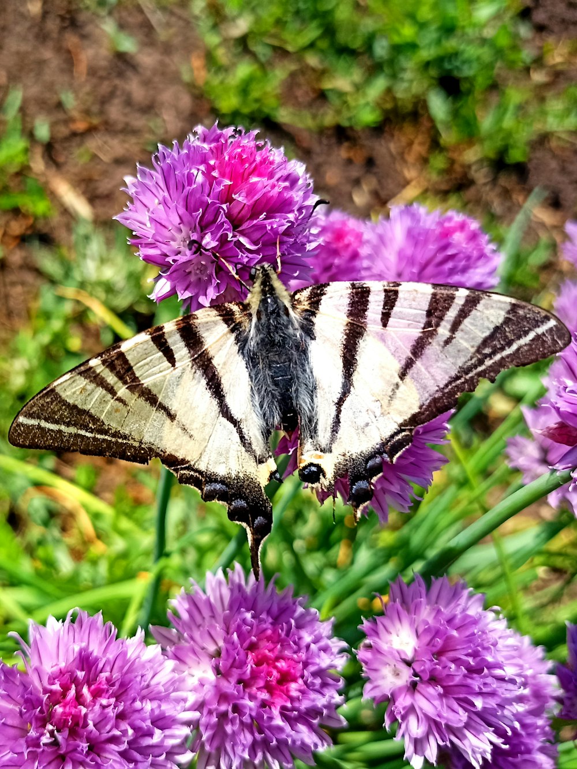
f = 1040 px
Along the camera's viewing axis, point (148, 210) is 14 cm out.
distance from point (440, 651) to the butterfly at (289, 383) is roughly 4 cm
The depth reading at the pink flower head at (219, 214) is 14 cm.
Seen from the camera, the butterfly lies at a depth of 15 cm.
